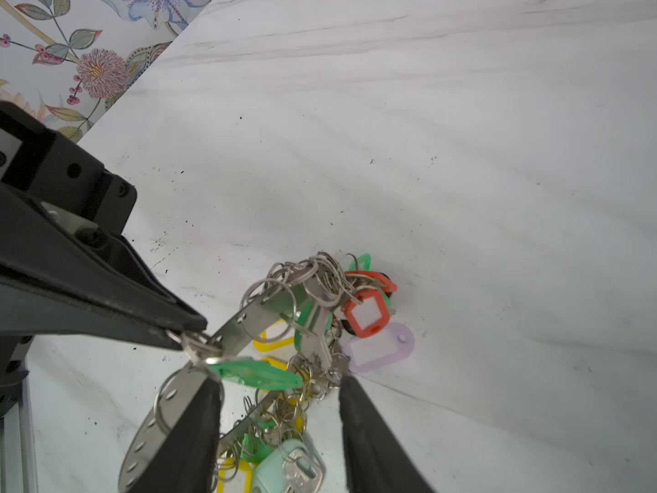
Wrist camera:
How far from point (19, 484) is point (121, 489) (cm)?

About 30.9 cm

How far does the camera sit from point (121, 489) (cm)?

About 10.3 cm

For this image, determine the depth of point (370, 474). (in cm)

About 7.2 cm

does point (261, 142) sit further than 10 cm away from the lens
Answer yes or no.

Yes

